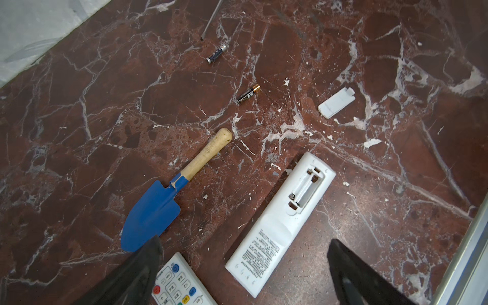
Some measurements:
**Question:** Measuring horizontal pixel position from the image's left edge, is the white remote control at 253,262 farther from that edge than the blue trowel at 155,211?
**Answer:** Yes

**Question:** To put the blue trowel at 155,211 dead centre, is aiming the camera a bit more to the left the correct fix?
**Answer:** Yes

